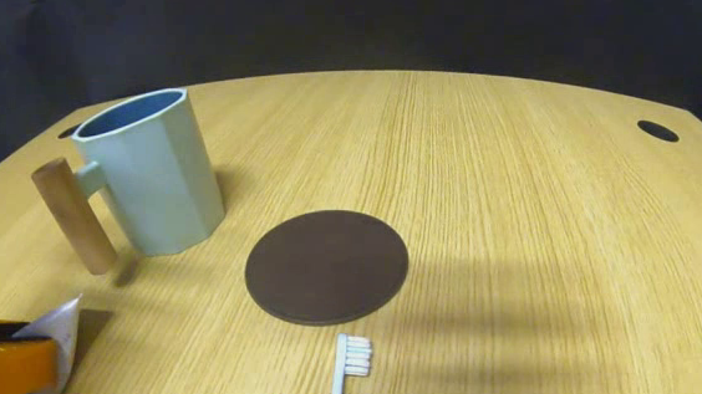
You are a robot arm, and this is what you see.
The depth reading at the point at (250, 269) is 20.6 centimetres.
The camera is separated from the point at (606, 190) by 25.2 centimetres.
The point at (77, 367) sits 15.4 centimetres from the camera.
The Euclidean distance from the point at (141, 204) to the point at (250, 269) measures 7.3 centimetres.
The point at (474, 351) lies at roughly 15.4 centimetres from the camera.
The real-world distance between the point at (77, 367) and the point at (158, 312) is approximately 5.9 centimetres.
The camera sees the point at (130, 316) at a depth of 18.3 centimetres.
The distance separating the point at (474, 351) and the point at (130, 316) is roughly 17.8 centimetres.
